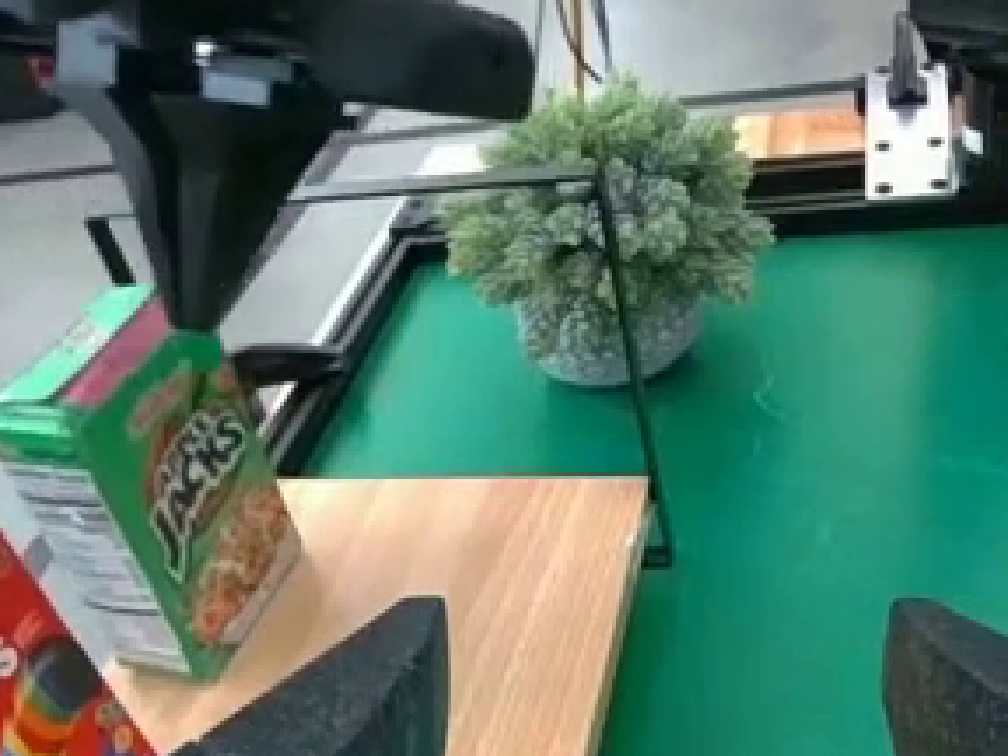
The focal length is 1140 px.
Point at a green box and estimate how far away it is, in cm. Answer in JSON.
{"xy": [124, 439], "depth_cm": 35.7}
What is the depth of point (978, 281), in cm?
58.6
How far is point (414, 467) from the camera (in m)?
0.56
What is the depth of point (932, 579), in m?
0.44
